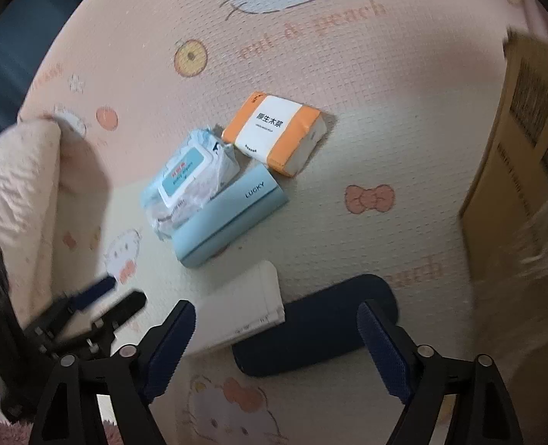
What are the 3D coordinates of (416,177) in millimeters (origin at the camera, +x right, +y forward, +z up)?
(156, 224, 51)

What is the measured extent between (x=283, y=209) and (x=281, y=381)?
19.3 cm

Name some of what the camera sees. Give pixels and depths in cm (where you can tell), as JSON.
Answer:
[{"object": "dark navy oval case", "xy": [317, 323], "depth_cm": 18.5}, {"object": "white spiral-bound notepad", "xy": [245, 304]}]

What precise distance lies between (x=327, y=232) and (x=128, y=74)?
1.388 ft

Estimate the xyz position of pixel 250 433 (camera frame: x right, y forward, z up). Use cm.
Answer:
(-2.6, 18.1, -23.0)

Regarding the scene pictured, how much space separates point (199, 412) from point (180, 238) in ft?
0.75

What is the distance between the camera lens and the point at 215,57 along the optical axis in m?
0.28

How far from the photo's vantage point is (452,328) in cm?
15.1

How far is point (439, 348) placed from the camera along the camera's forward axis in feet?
0.49

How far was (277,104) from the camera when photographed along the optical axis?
273 mm

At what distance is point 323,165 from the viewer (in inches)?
11.02

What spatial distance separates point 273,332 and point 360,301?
82 millimetres

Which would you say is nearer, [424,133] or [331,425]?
[331,425]

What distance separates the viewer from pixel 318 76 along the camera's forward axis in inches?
10.83

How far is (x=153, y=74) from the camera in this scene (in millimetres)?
300

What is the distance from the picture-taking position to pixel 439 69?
0.23 m

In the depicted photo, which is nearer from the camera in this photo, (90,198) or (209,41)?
(209,41)

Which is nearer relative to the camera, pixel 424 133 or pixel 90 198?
pixel 424 133
